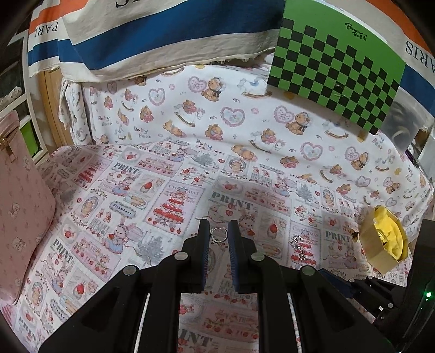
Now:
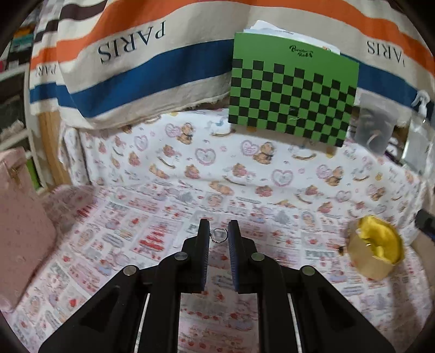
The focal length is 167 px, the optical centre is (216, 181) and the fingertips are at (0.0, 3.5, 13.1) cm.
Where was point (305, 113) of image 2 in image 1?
[350, 92]
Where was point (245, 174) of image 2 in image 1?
[274, 141]
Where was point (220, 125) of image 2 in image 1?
[254, 85]
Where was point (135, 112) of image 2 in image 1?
[152, 62]
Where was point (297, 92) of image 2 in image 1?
[345, 69]
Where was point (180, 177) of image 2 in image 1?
[200, 137]
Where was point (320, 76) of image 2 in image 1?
[370, 61]
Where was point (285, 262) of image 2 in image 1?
[308, 241]
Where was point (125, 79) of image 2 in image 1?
[145, 25]
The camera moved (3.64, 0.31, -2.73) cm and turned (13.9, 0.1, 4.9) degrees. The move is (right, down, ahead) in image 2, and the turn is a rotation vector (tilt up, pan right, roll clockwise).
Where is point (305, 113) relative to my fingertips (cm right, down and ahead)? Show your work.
In image 1: (350, 92)
Lens distortion: too large to triangulate
Depth: about 18.1 cm
Right of the camera: about 11.5 cm
Down from the camera: about -8.8 cm
From the fingertips = (right, down, depth) - fingertips = (11.5, -8.8, 18.1) - (0.0, 3.5, 13.1) = (11.5, -12.3, 5.0) cm
Between the fingers? no
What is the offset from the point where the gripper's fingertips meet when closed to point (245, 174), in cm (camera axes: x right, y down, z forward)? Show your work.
In image 1: (274, 141)
Lens distortion: too large to triangulate
Depth: about 27.2 cm
Right of the camera = (x - centre x) * depth / focal length = (245 - 216) * 27.2 / 167 = 4.7 cm
Down from the camera = (y - centre y) * depth / focal length = (174 - 181) * 27.2 / 167 = -1.1 cm
From the fingertips = (right, down, depth) - fingertips = (4.7, -1.1, 27.2) - (0.0, 3.5, 13.1) = (4.7, -4.6, 14.1) cm
Between the fingers? no
